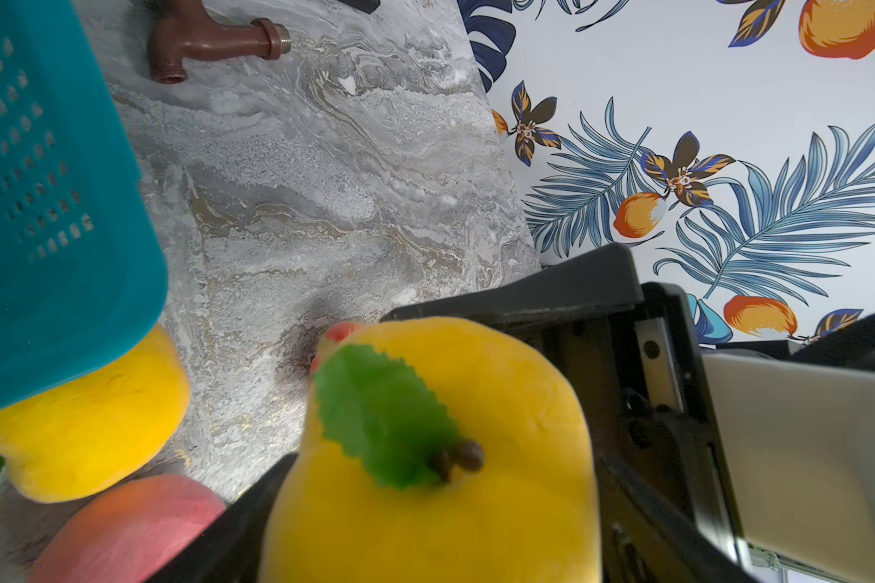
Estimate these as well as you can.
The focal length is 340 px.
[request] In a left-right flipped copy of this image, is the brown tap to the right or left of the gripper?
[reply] right
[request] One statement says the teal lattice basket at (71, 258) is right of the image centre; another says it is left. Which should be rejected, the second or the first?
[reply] the first
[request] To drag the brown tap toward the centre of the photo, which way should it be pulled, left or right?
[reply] right
